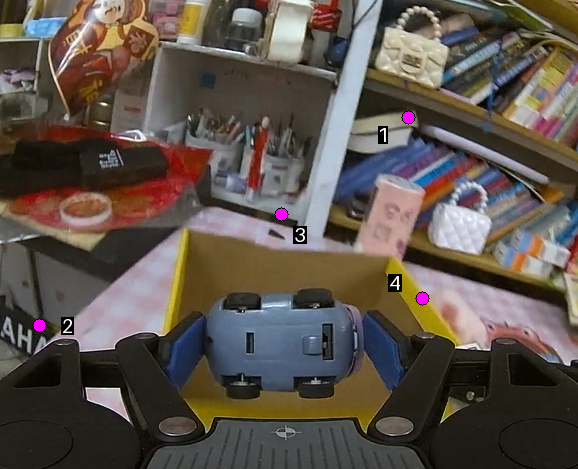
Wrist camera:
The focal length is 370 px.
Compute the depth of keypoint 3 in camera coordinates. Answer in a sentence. The distance between the lens and keypoint 3 is 79.5 cm.
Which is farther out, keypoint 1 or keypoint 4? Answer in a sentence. In this photo, of keypoint 1 and keypoint 4, the more distant one is keypoint 1.
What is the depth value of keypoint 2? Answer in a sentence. The distance from the camera to keypoint 2 is 80.0 cm.
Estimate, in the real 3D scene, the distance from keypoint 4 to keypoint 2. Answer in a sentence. From keypoint 4 to keypoint 2 it is 92.9 cm.
